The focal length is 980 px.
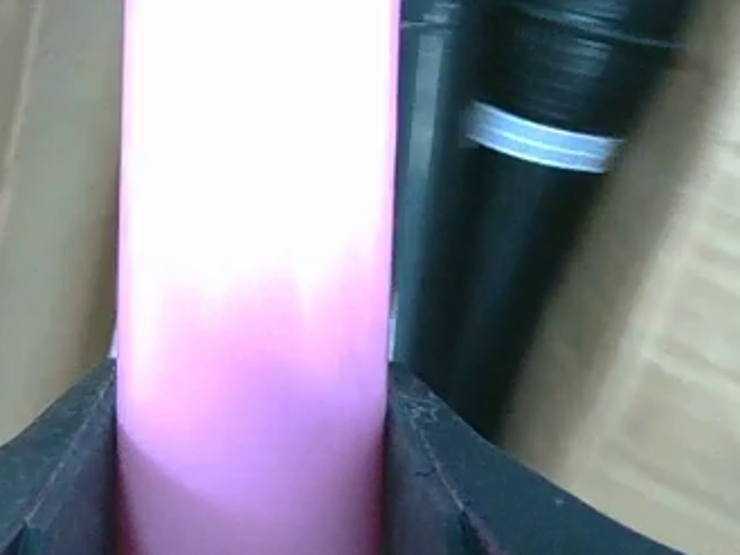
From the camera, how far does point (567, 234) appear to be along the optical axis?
9.43 inches

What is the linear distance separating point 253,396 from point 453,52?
0.15 meters

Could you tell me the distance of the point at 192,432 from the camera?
0.11 m

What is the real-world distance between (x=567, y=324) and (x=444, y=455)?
133 mm

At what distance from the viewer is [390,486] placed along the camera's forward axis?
11.3 cm

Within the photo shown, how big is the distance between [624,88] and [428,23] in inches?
1.87

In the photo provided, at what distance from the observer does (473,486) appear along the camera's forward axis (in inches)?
3.73

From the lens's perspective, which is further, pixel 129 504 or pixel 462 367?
pixel 462 367

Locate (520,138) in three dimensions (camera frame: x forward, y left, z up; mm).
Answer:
(233, -35, 33)

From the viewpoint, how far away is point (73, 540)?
0.307 feet

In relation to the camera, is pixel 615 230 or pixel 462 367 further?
pixel 462 367

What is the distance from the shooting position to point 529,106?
0.756ft

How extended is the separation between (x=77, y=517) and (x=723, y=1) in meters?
0.16

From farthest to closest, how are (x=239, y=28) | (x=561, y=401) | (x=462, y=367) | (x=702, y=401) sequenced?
1. (x=462, y=367)
2. (x=561, y=401)
3. (x=702, y=401)
4. (x=239, y=28)

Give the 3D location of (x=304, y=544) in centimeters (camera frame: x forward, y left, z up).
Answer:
(10.8, 0.7, -2.9)

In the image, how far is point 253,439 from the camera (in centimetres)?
10.5

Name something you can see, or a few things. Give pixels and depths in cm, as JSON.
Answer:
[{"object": "pink microphone", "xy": [259, 167], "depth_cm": 10.4}]

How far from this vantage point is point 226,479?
10.5 centimetres
